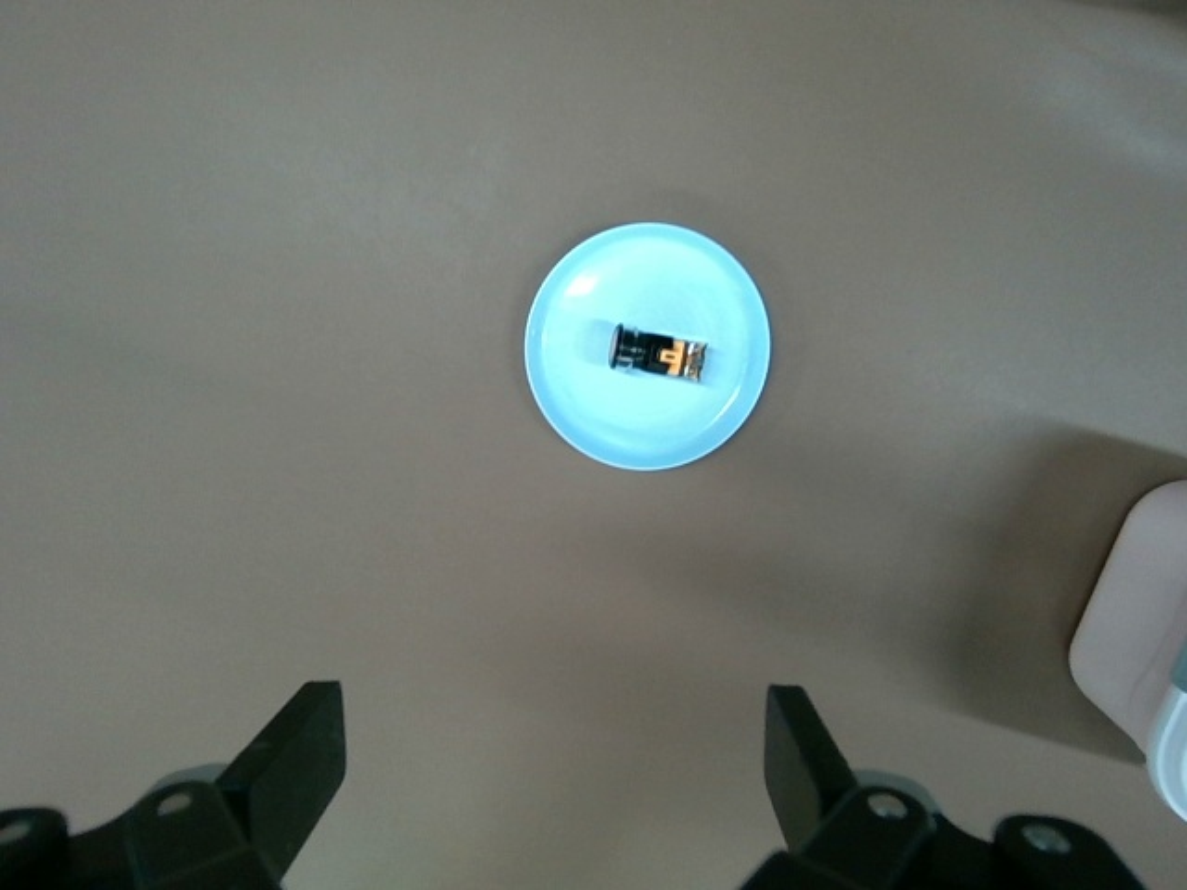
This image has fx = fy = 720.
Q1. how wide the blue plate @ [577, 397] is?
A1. 7.4 in

